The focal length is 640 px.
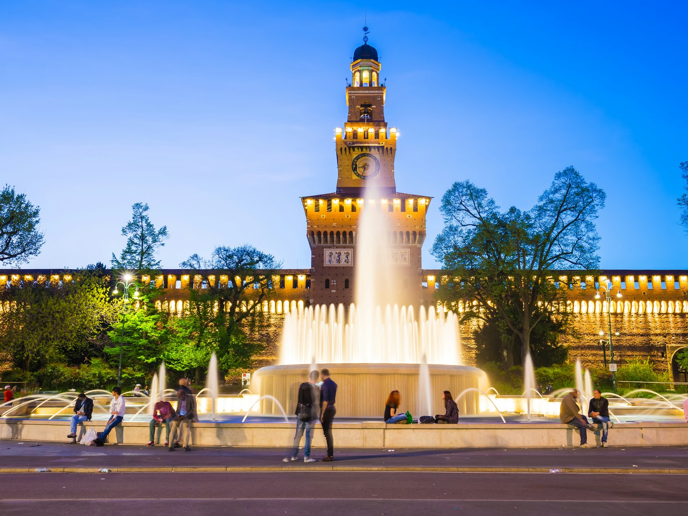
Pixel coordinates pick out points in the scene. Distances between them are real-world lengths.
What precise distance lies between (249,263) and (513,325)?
69.1 feet

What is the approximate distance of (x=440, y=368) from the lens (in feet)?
58.4

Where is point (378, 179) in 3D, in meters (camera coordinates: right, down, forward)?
(3.31, -7.52, 61.13)

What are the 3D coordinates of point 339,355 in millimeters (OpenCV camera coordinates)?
(-155, 3829, 25246)

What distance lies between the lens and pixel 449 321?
25779 millimetres

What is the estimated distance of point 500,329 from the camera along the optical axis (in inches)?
1559

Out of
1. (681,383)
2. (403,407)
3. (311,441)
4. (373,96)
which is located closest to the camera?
(311,441)

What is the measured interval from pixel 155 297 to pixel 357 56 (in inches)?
1392

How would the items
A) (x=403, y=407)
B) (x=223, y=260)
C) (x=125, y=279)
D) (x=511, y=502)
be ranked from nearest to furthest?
(x=511, y=502) < (x=403, y=407) < (x=125, y=279) < (x=223, y=260)

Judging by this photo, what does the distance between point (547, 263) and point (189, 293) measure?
34.0 m

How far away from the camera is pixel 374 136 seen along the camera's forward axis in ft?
205

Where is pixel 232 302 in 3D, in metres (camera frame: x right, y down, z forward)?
(-8.54, 3.44, 49.35)

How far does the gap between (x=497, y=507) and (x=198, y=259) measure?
48.2 meters

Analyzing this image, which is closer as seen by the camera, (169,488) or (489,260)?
(169,488)

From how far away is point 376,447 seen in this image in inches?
474

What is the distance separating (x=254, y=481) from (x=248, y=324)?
1753 inches

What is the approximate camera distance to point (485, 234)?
37.1 metres

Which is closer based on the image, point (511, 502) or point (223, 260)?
point (511, 502)

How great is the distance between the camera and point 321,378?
1105cm

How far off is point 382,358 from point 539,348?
24742 millimetres

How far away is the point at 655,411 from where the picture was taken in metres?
23.0

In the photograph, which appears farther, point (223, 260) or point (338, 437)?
point (223, 260)

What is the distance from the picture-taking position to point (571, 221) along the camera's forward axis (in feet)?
119
